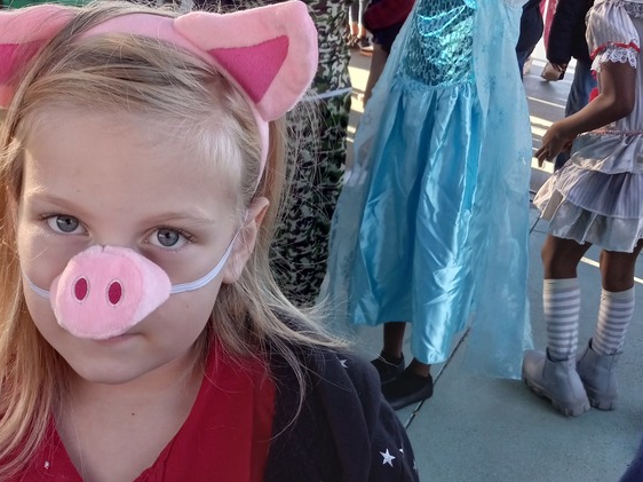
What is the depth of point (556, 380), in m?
2.367
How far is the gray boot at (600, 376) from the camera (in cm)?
245.3
